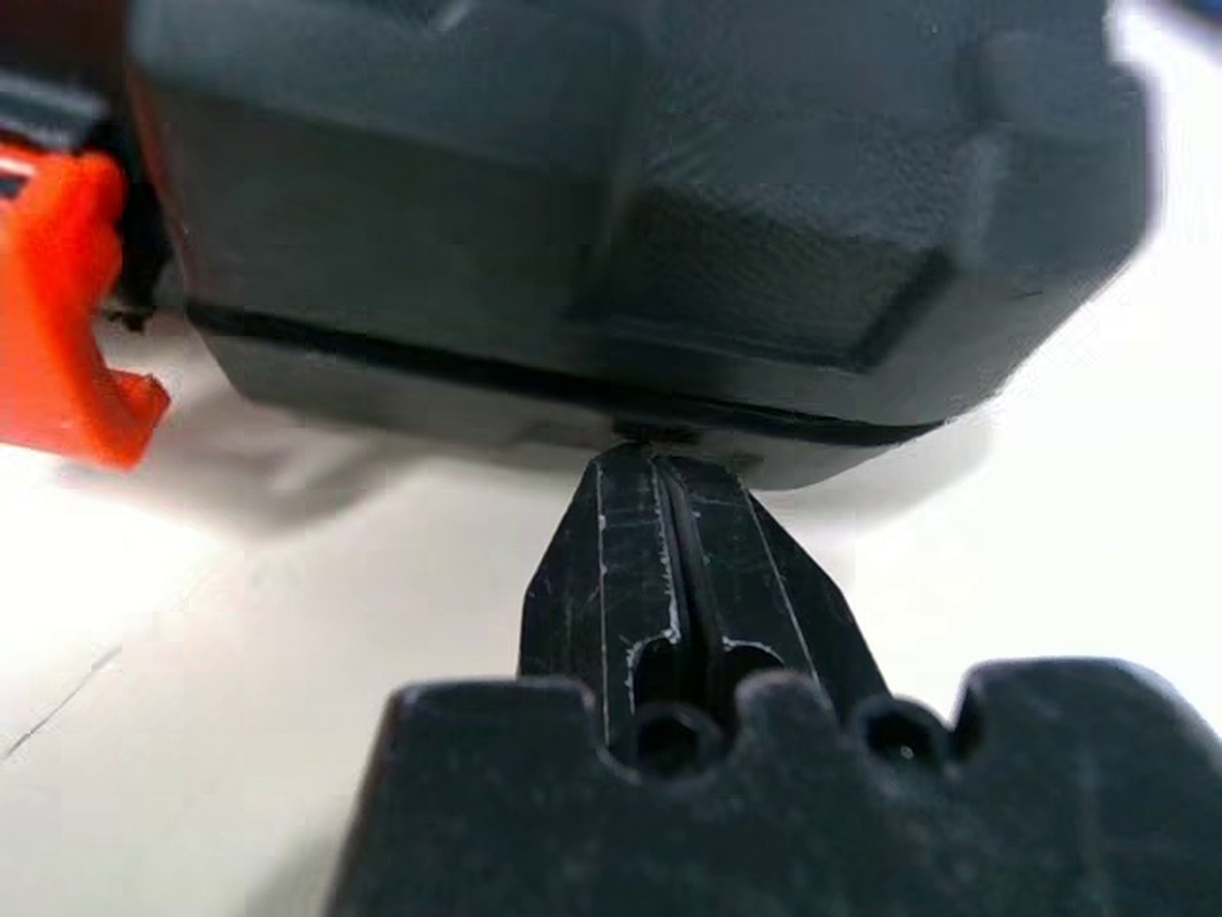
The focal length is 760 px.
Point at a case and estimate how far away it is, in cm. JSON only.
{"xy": [631, 191], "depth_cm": 6.2}
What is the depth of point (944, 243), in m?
0.064
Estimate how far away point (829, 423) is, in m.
0.094
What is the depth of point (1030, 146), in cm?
6.7
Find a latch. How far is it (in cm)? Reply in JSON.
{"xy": [67, 306], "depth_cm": 7.0}
